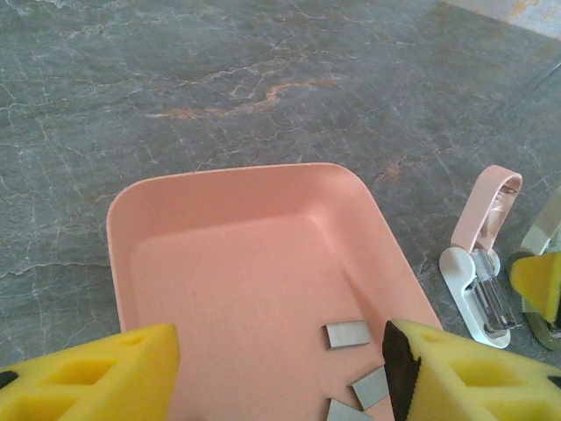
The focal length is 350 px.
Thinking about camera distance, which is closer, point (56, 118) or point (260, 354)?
point (260, 354)

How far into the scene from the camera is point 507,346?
224mm

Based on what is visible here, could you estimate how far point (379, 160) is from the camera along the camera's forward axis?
0.276 metres

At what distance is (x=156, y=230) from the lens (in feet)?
0.578

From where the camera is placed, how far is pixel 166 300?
16.5cm

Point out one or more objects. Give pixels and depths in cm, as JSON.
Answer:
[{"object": "salmon-pink tray", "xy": [219, 185], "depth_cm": 16.9}]

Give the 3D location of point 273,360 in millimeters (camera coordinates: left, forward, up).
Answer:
(1, 168, -73)

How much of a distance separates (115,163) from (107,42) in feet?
0.348

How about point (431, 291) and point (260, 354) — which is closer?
point (260, 354)

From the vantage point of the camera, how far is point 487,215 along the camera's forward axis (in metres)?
0.213

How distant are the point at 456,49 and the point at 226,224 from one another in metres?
0.427

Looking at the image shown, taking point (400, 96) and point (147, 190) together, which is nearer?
point (147, 190)

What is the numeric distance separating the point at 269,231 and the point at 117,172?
9.3cm

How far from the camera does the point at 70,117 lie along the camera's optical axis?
0.655ft

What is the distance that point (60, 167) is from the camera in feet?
0.599

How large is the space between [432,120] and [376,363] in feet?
0.816

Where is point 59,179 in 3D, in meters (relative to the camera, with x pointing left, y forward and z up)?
(0.114, 0.179, 0.017)

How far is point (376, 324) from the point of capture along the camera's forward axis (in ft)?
0.613
